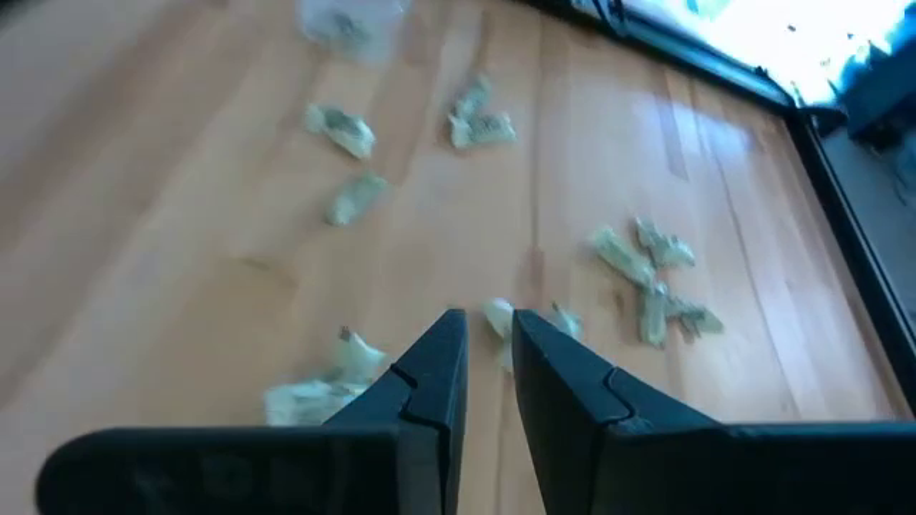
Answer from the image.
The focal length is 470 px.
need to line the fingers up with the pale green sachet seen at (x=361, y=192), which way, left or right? Left
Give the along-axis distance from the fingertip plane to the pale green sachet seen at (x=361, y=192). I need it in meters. 0.204 m
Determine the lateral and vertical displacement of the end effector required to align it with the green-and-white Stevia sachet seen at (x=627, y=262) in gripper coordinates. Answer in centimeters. Right by 12.0 cm, then down by 7.4 cm
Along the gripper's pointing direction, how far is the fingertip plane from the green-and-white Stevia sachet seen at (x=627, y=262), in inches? 9.2 in
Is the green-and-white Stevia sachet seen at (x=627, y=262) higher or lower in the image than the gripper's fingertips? Higher
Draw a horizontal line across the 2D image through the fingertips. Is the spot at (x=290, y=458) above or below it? Below
